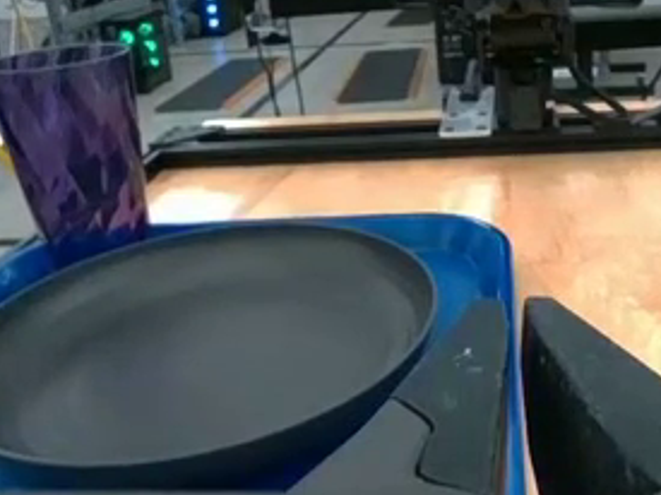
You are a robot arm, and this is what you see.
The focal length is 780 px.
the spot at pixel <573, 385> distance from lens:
7.7 centimetres
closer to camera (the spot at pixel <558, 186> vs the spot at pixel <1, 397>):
the spot at pixel <1, 397>
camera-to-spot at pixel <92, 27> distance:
526.1 centimetres
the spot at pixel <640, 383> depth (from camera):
7.6 centimetres
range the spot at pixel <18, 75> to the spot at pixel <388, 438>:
46.0 centimetres
